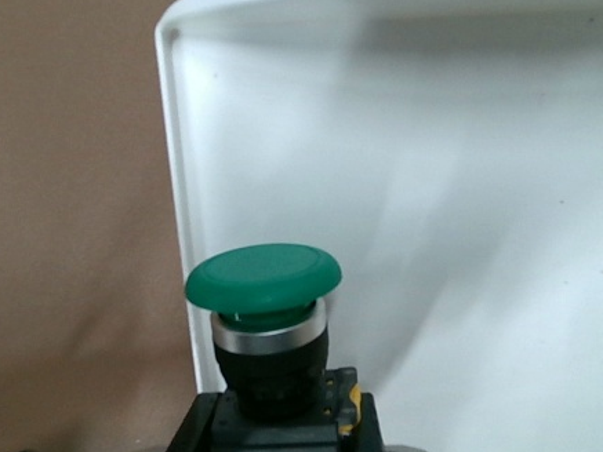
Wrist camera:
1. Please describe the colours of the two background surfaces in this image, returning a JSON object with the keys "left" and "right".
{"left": "brown", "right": "white"}
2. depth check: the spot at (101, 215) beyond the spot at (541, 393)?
yep
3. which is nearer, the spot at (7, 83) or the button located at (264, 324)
the button located at (264, 324)
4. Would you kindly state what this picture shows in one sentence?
The picture shows a green mushroom-shaped push button with a silver collar and a black base, in front of a white tray-like object and a brown surface.
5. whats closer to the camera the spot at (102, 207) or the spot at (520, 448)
the spot at (520, 448)
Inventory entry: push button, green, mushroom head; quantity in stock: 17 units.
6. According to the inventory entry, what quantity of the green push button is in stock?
17 units
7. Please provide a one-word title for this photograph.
Button
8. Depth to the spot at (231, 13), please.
around 13.7 centimetres
